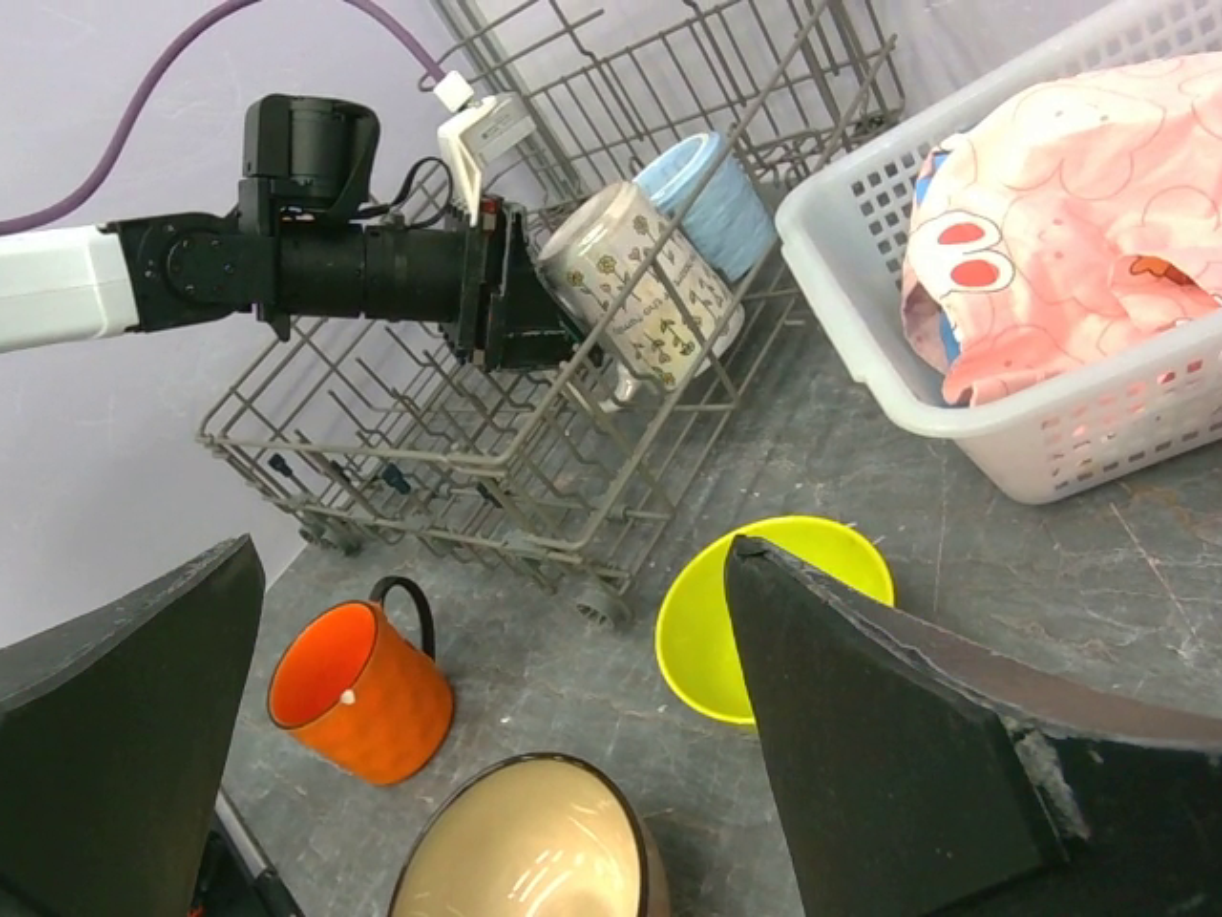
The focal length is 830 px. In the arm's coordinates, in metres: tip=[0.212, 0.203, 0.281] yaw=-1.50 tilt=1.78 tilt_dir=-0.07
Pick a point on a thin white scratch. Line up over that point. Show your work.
Thin white scratch: pixel (1186, 648)
Where the gripper would land: below the image
Offset right in the image ≈ 0.143 m
Offset up in the image ≈ 0.103 m
Image right, in the arm's axes = (cos(yaw), sin(yaw)) = (cos(-1.50), sin(-1.50)) = (0.071, -0.997)
Image up, in the arm's axes = (-sin(yaw), cos(yaw)) = (0.997, 0.071)
Move = offset right × image right + offset up × image up = 0.143 × (0.071, -0.997) + 0.103 × (0.997, 0.071) = (0.113, -0.135) m
New position = tip + move = (0.212, 0.203) + (0.113, -0.135) = (0.325, 0.068) m
Distance to move = √(0.113² + (-0.135)²) = 0.176 m
Lined up before the move (within 0.02 m)? 0.176 ≥ 0.02, so no
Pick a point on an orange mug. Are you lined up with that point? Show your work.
Orange mug: pixel (359, 696)
Where the gripper would land: below the image
Offset right in the image ≈ -0.224 m
Offset up in the image ≈ 0.187 m
Image right, in the arm's axes = (cos(yaw), sin(yaw)) = (cos(-1.50), sin(-1.50)) = (0.071, -0.997)
Image up, in the arm's axes = (-sin(yaw), cos(yaw)) = (0.997, 0.071)
Move = offset right × image right + offset up × image up = -0.224 × (0.071, -0.997) + 0.187 × (0.997, 0.071) = (0.171, 0.237) m
New position = tip + move = (0.212, 0.203) + (0.171, 0.237) = (0.383, 0.440) m
Distance to move = √(0.171² + 0.237²) = 0.292 m
Lined up (within 0.02 m)? 0.292 ≥ 0.02, so no
